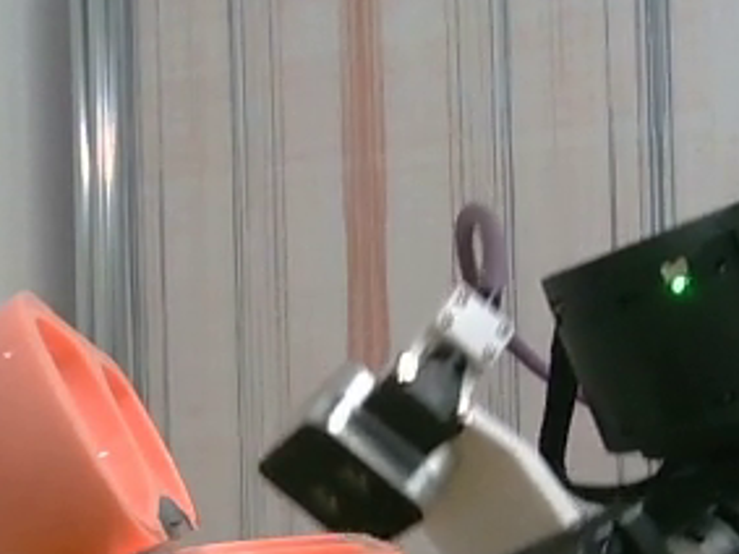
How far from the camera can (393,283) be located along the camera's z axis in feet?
2.708

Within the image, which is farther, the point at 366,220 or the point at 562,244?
the point at 366,220

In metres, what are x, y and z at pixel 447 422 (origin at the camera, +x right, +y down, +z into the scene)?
(0.020, 0.037, 0.261)

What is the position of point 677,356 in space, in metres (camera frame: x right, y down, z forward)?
(0.083, 0.022, 0.285)

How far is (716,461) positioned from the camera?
293 millimetres

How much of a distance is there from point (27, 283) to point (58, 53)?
0.744 feet

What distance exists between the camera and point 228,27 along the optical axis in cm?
90.1

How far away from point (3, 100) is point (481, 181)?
1.397 ft

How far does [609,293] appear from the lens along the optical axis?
0.953 ft

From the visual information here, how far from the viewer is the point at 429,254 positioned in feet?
2.679

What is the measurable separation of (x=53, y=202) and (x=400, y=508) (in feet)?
2.489

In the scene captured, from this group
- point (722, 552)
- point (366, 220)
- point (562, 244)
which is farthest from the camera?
point (366, 220)

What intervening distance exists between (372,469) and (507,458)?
3.6 centimetres

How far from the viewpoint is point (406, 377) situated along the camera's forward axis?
0.856 ft

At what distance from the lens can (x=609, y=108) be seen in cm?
77.7

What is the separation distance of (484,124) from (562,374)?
1.674 feet

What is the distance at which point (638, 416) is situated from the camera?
291 millimetres

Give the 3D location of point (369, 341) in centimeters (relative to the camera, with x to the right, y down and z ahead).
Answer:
(-0.1, 5.3, 82.7)

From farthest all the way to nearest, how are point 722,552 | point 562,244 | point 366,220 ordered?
point 366,220
point 562,244
point 722,552

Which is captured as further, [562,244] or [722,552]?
[562,244]

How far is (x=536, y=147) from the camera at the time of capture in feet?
2.603

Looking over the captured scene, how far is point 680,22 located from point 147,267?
0.474 meters
